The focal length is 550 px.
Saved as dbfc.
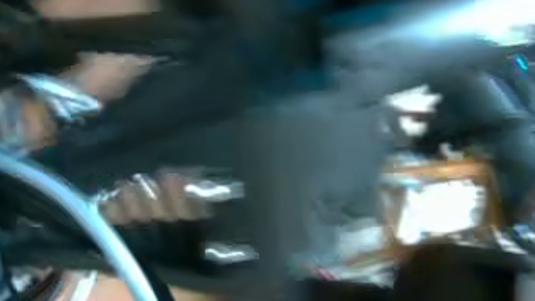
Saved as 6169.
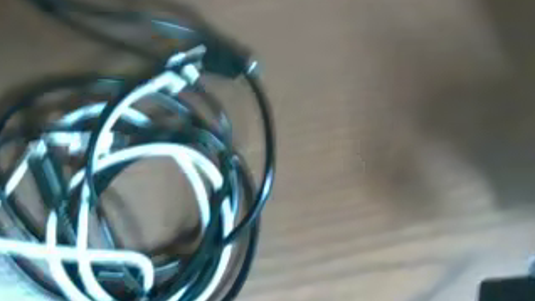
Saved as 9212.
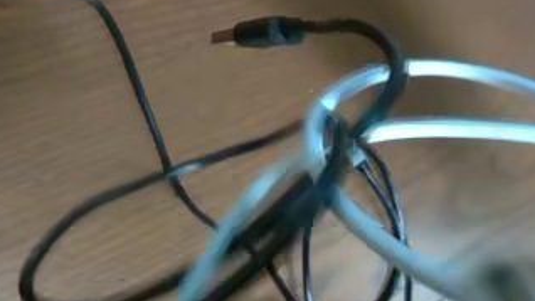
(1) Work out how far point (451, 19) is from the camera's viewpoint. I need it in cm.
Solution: Roughly 46.3 centimetres from the viewpoint.
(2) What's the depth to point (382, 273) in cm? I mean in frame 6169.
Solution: The depth is 30.3 centimetres.
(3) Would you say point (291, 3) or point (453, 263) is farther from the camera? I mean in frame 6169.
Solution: That's point (453, 263).
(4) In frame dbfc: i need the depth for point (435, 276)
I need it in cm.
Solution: Estimated at 31.6 centimetres.
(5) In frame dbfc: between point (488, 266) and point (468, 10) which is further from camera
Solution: I'd go with point (488, 266).
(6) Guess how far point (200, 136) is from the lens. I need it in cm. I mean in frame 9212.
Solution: About 27.6 centimetres from the camera.
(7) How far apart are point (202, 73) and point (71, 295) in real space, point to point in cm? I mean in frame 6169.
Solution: Around 11.4 centimetres, point to point.
